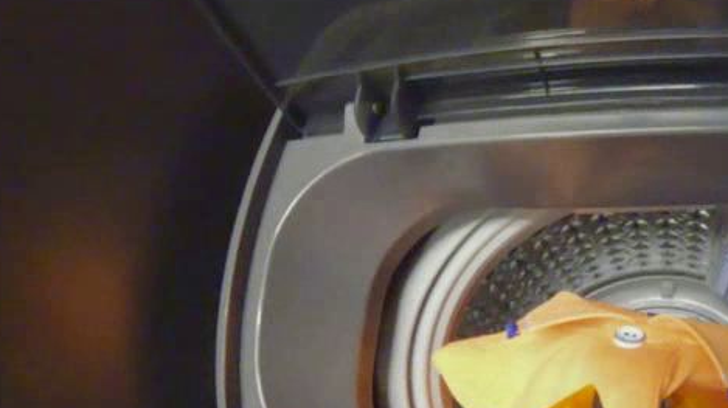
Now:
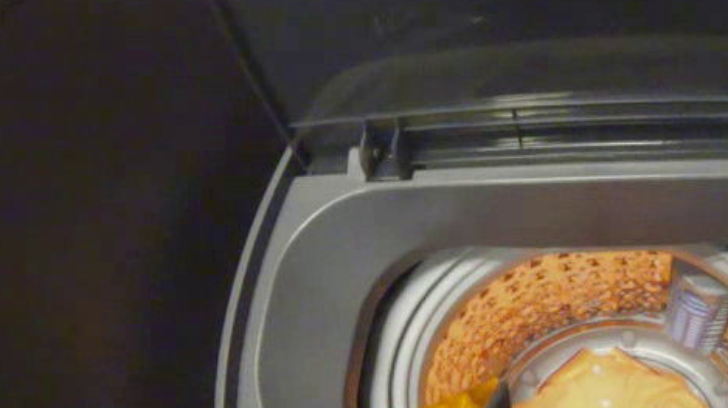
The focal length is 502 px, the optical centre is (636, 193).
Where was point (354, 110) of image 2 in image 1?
[348, 62]
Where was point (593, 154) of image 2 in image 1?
[634, 102]
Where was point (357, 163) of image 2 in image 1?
[354, 121]
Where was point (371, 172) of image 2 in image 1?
[371, 131]
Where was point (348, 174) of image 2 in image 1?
[346, 134]
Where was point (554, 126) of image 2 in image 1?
[586, 67]
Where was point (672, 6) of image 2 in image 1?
out of view
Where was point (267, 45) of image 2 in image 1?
out of view
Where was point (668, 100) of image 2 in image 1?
[724, 37]
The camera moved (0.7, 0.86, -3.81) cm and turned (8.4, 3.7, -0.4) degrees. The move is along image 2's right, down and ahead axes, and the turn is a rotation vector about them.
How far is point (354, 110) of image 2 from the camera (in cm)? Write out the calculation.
Same point in image 1: (348, 62)
Lens distortion: too large to triangulate
Estimated depth ≈ 22.4 cm
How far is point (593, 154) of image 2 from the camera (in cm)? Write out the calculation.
Same point in image 1: (634, 102)
Lens distortion: too large to triangulate
Estimated depth ≈ 23.5 cm
